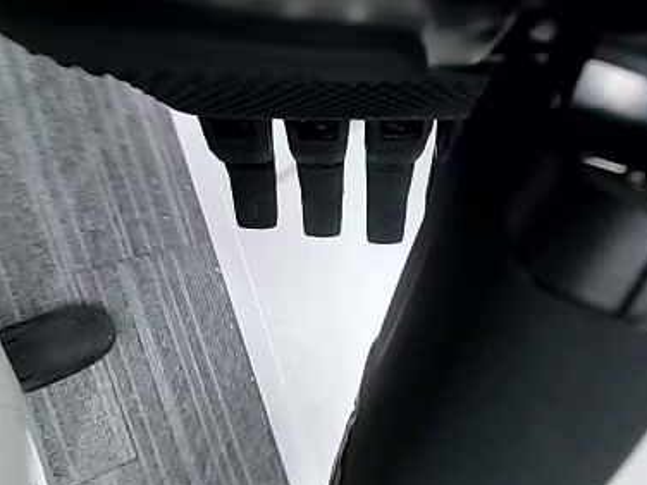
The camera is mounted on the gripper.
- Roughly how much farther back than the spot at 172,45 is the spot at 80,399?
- 50.2 cm
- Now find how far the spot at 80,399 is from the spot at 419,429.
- 59.0 cm
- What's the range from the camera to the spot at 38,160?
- 57.8 cm
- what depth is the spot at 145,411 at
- 57.9 cm
